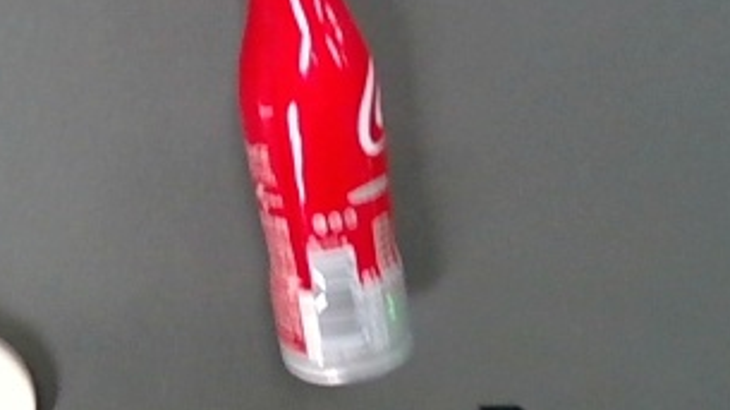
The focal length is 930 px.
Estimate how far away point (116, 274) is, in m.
0.375
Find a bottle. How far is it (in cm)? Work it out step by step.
Pixel: (314, 130)
Edges: (245, 135), (381, 117)
Span in the image = sqrt((381 - 245)^2 + (135 - 117)^2) = 137 px
Real span: about 4.6 cm
Depth = focal length * real span / span in the image = 930 * 4.6 / 137 = 31.2 cm
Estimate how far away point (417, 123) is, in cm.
36.6
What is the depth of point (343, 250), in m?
0.307
